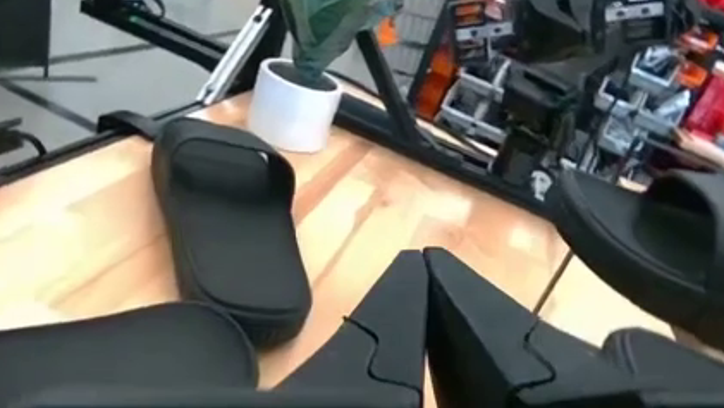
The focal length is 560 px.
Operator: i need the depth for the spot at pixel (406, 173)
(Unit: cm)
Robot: 66.1 centimeters.
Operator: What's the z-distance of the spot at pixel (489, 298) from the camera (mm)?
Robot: 81 millimeters.
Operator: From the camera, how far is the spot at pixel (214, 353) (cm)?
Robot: 29.2 centimeters.
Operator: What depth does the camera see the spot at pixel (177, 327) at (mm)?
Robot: 299 millimeters.
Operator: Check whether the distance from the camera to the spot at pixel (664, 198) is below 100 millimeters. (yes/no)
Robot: No.
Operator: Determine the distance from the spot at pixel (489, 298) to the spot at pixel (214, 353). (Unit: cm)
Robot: 24.0 centimeters.
